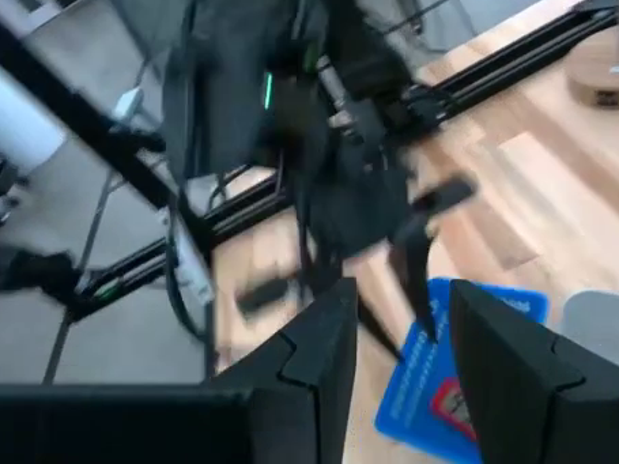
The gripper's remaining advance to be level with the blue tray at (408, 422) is 21 cm.
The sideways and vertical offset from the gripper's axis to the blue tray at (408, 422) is 3 cm to the right and 26 cm down.
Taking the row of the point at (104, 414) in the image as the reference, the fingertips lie above it.
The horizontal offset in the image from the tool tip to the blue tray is 3 cm to the right.
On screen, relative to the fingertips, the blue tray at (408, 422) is lower.
